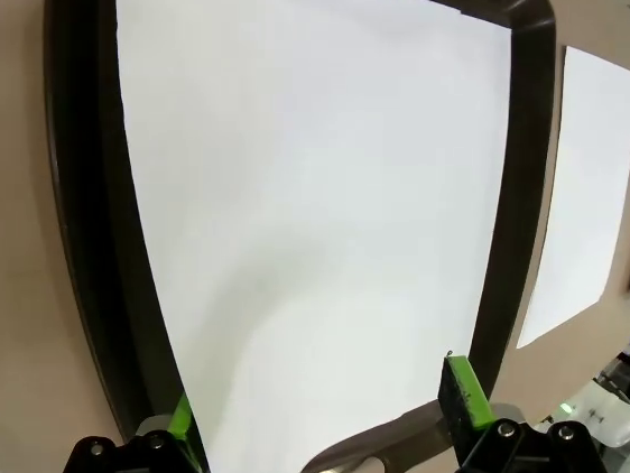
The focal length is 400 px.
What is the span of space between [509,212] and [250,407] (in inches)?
8.89

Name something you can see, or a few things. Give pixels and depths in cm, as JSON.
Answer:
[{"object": "sheet", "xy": [311, 193], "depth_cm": 20.4}]

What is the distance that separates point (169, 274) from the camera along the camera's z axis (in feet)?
0.60

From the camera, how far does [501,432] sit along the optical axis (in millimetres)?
90

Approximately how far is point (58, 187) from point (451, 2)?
0.22 m

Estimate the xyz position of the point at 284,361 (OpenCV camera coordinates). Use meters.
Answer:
(-0.019, 0.074, 0.232)

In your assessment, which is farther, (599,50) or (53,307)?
(599,50)

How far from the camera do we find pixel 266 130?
0.18 metres

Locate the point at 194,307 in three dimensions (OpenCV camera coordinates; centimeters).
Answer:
(-6.0, 3.5, 19.4)

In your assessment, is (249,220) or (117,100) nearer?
(117,100)

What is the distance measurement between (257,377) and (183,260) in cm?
8.8

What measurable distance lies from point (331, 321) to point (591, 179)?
0.32m

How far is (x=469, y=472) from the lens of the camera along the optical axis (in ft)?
0.25

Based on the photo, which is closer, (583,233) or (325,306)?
(325,306)

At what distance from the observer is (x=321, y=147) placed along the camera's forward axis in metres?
0.20

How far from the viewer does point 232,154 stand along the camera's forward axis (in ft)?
0.59

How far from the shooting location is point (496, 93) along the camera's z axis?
0.24 meters

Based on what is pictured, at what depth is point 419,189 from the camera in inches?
9.30
